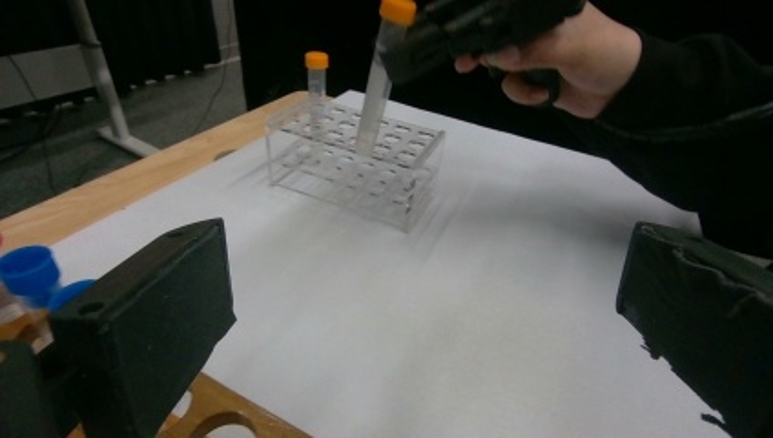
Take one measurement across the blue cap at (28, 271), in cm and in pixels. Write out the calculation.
Physical size ≈ 2.3 cm
Endpoints: (19, 248), (42, 305)
Size in the image = sqrt((42 - 19)^2 + (305 - 248)^2) = 61 px
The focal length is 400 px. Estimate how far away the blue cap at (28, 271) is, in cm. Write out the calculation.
Distance from the camera = focal length * physical size / size in the image = 400 * 2.3 / 61 = 15.1 cm
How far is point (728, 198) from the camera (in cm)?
32.8
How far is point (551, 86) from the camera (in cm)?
29.6
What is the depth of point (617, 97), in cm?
29.0
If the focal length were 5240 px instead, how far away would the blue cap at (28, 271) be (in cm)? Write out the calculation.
Distance from the camera = focal length * physical size / size in the image = 5240 * 2.3 / 61 = 197.6 cm
